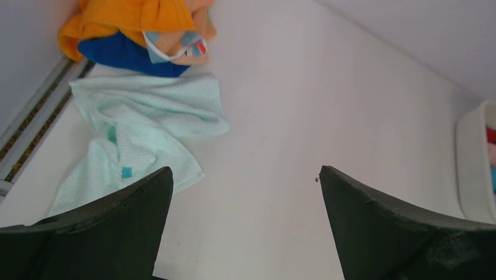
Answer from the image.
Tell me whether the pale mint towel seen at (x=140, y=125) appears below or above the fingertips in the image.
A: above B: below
A
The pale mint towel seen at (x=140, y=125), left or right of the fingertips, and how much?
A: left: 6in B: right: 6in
A
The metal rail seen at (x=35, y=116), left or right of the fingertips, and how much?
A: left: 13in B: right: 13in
A
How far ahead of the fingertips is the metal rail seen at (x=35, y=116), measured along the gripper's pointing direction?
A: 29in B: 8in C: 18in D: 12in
B
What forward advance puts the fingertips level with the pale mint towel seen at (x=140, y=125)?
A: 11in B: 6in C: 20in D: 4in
B
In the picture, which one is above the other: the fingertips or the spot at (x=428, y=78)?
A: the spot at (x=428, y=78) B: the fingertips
A
